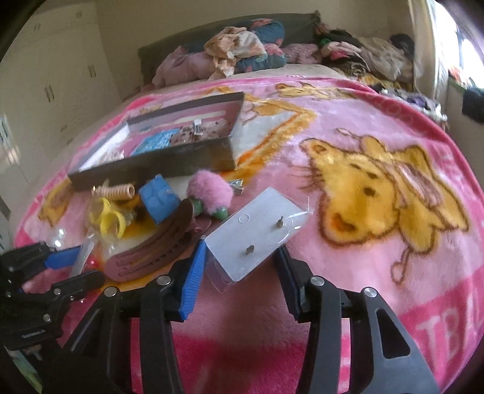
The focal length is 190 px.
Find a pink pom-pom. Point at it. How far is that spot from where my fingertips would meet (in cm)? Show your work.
Where the fingertips would meet: at (242, 249), depth ≈ 12.9 cm
Pink pom-pom: at (207, 186), depth ≈ 13.7 cm
Ahead = object depth - fingertip depth = 13.7 - 12.9 = 0.8 cm
Right of the fingertips ≈ -2.6 cm
Down from the fingertips ≈ -4.5 cm
Distance = √(ahead² + right² + down²) = √(0.8² + (-2.6)² + (-4.5)²) = 5.3 cm
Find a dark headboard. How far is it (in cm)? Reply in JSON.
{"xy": [148, 54], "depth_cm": 157.3}
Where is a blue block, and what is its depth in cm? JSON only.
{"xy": [160, 200], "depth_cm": 15.3}
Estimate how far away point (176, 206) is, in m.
0.15
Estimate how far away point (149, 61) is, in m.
1.64
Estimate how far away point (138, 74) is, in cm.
193.9
